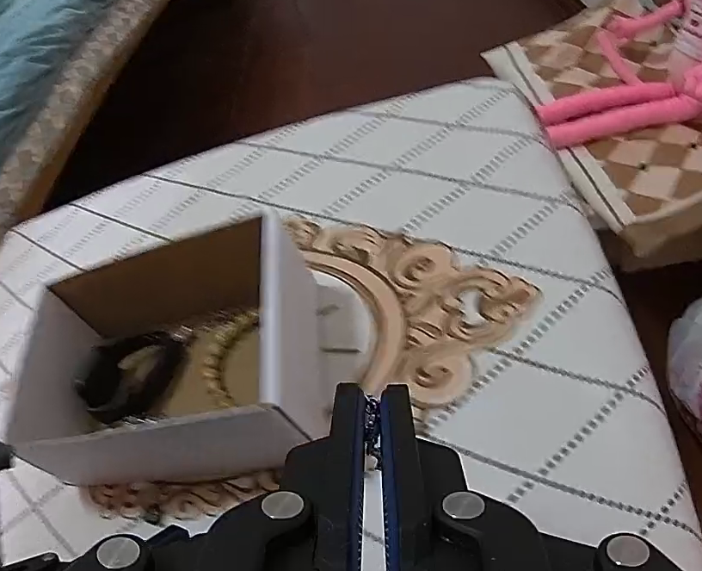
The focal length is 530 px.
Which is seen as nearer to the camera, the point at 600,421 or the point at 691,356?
the point at 600,421

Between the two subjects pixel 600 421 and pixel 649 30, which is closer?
pixel 600 421

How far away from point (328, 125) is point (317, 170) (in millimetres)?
57

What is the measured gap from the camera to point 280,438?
240mm

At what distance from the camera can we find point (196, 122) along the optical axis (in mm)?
1439

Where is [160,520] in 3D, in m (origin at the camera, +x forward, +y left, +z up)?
(0.270, 0.110, -0.135)

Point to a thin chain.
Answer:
[371, 416]

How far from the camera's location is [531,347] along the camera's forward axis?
0.270m

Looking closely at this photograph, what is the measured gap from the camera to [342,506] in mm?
81

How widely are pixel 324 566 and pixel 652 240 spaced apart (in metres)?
0.615

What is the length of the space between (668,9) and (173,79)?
5.181 feet

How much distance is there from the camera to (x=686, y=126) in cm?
60.7

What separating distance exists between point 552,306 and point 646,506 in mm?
122

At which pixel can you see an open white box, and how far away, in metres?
(169, 360), 0.323 metres

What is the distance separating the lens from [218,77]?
5.196 feet

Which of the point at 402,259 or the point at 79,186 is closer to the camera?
the point at 402,259

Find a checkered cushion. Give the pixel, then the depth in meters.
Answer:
[659, 162], 0.591 meters

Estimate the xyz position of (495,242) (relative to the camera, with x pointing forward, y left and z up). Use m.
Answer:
(0.317, -0.088, 0.026)

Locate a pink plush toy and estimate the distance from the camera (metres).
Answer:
(676,58), 0.586 metres

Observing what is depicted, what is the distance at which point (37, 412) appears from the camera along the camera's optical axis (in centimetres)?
28.2

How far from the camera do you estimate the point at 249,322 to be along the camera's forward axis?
0.330 metres
